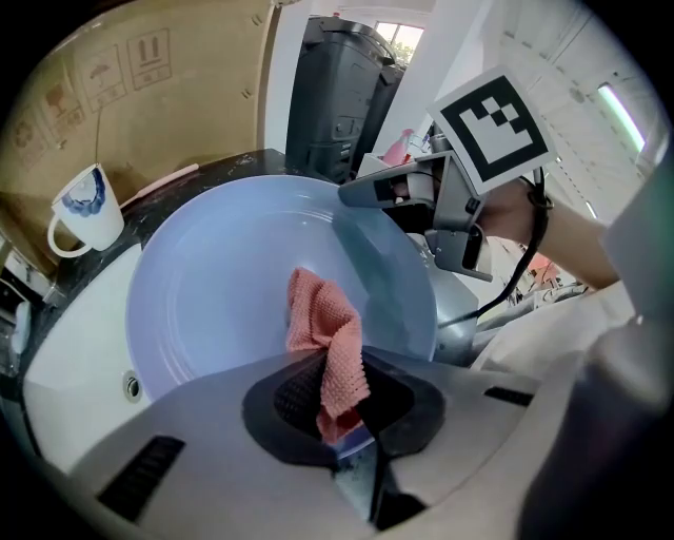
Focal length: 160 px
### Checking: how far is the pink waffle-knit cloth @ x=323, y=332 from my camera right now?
roughly 11.0 centimeters

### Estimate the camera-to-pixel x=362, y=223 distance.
roughly 18.8 centimeters

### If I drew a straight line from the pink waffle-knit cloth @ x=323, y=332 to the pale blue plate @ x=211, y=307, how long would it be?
roughly 10.1 centimeters

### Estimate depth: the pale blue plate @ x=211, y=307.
roughly 11.5 centimeters

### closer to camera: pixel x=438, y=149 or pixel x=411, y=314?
pixel x=438, y=149

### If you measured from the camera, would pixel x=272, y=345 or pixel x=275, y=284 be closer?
pixel x=272, y=345

